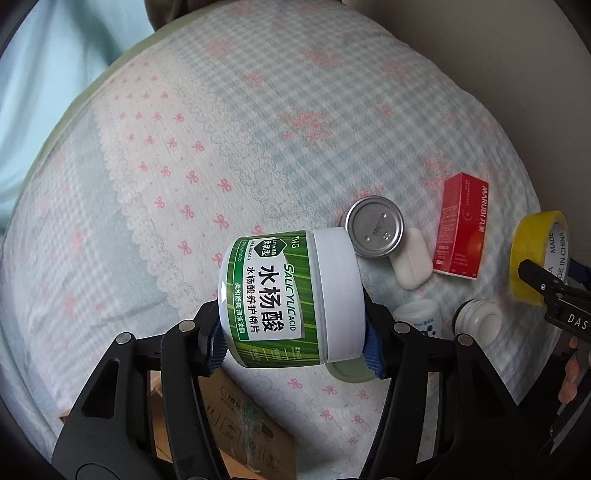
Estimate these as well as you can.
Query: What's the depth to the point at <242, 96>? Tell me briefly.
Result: Approximately 0.238 metres.
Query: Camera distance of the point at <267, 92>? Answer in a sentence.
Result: The point at <267, 92> sits about 0.238 metres away.
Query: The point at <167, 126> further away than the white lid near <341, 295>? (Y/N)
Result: Y
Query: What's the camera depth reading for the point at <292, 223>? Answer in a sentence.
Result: The point at <292, 223> sits about 0.219 metres away.
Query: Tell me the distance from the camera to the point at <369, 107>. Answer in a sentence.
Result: Its depth is about 0.232 metres.
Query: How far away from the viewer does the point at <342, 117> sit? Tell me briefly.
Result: Estimated at 0.231 metres.
